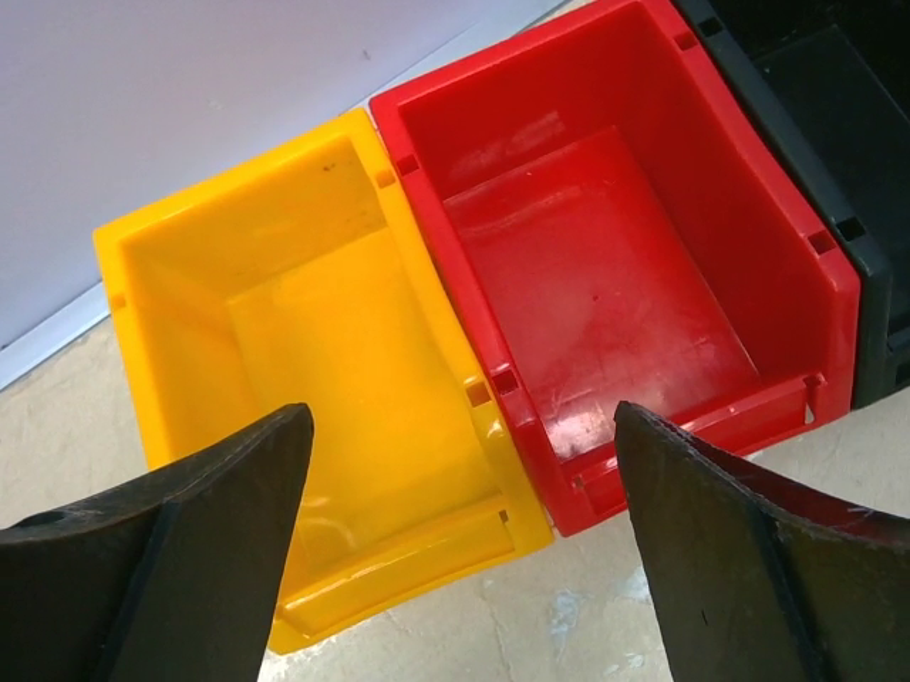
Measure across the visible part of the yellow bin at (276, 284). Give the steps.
Physical span ≈ 18.1 cm
Opposite edges: (211, 180), (397, 602)
Span in pixels = √((397 - 211)² + (602 - 180)²) = 461 px
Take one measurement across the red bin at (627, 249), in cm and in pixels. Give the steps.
Physical span ≈ 12.0 cm
Opposite edges: (460, 320), (787, 177)
Span in pixels = √((787 - 460)² + (320 - 177)²) = 357 px
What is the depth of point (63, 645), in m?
0.061
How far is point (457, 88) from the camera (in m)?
0.220
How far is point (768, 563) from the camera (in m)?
0.074
